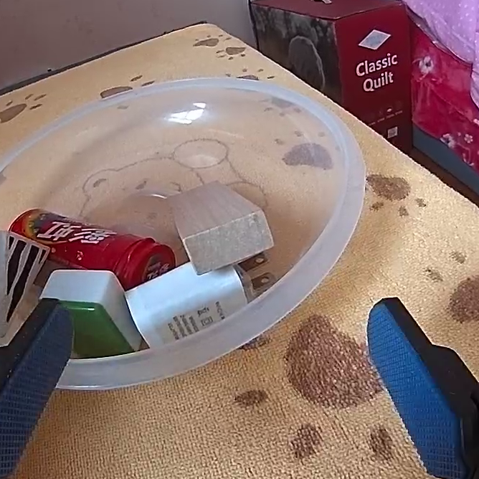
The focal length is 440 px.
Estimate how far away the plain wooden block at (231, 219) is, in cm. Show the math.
Physical span ≈ 2.9 cm
Endpoints: (181, 238), (260, 209)
Span in pixels = √((260 - 181)² + (238 - 209)²) = 84 px
Distance from the camera = focal length · physical span / span in pixels = 440 · 2.9 / 84 = 15.2 cm
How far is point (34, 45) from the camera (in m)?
1.443
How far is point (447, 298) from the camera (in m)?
0.164
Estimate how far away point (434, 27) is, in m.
1.115
